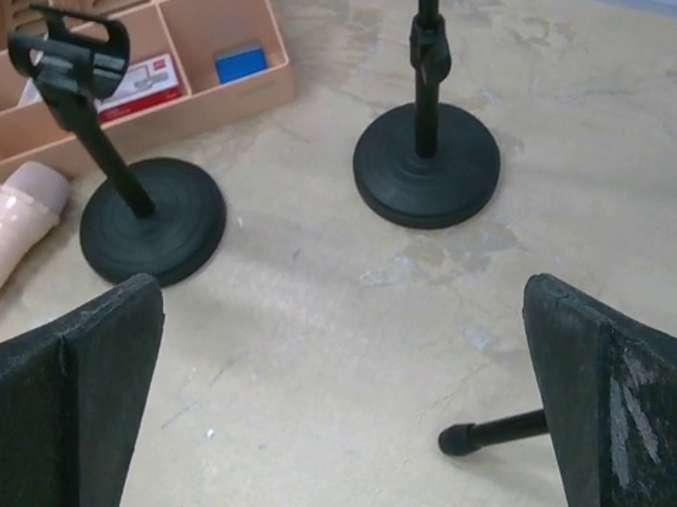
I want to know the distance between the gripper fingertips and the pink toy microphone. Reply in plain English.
Distance is 0.384 metres.
